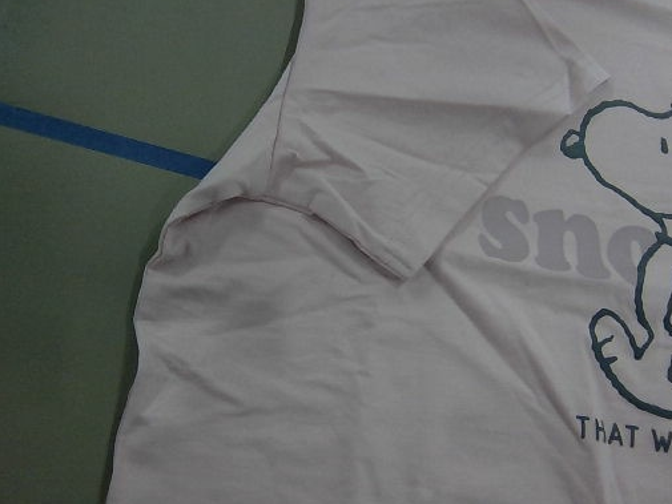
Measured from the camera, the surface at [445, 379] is 27.9 cm away.
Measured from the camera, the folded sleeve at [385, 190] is 29.2 cm away.
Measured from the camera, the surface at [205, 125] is 28.4 cm away.
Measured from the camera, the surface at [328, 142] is 29.2 cm away.
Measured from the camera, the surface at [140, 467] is 24.4 cm away.
